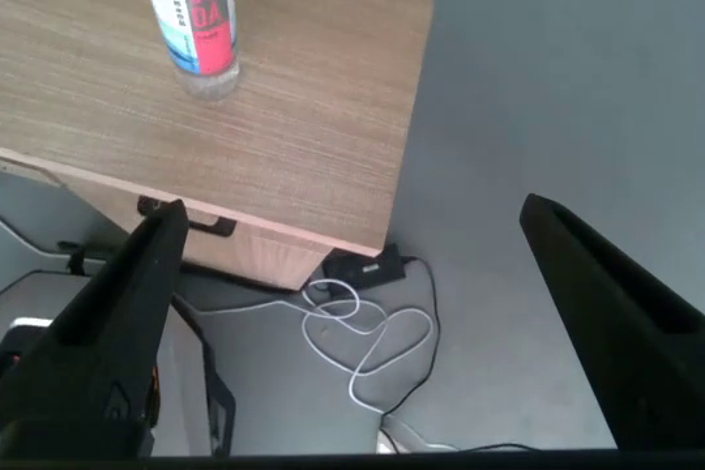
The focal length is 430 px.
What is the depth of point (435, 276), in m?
1.19
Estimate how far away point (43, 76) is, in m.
0.39
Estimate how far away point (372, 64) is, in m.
0.45
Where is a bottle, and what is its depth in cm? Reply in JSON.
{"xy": [196, 21], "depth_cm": 29.6}
